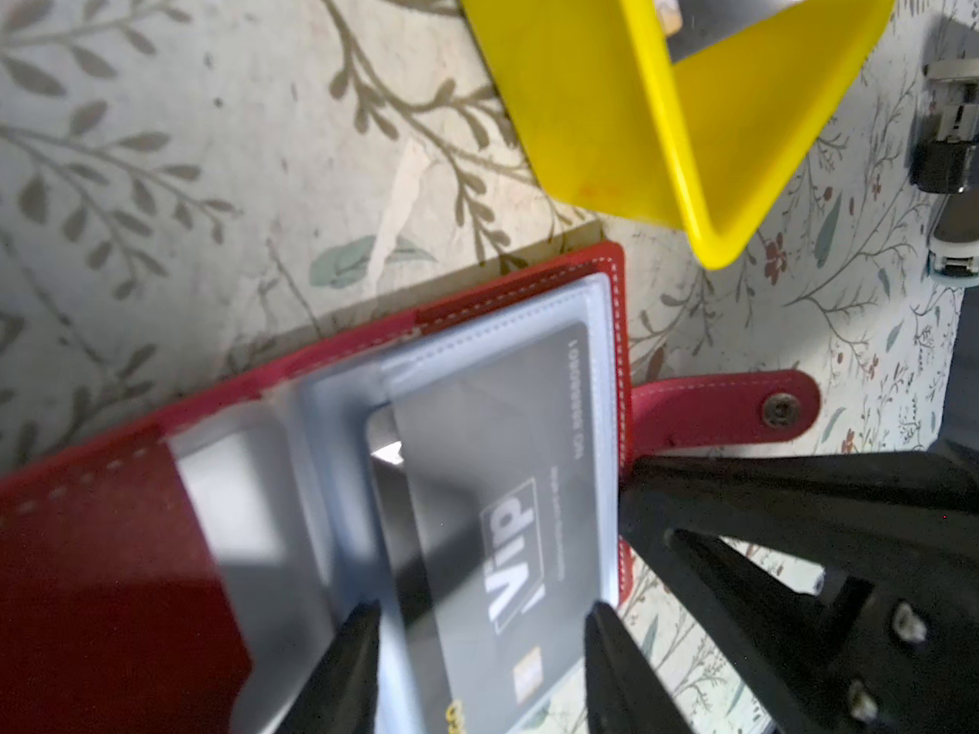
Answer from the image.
The yellow tray located at 677,145 — how far ahead of the fingertips along the approach axis (cm)?
1.4 centimeters
does the tool need to go right to center on the red card holder located at 11,651
[A] No
[B] Yes
[A]
From the jaws, how far left or right is the yellow tray located at 677,145?
[A] left: 2.8 centimeters
[B] right: 2.8 centimeters
[B]
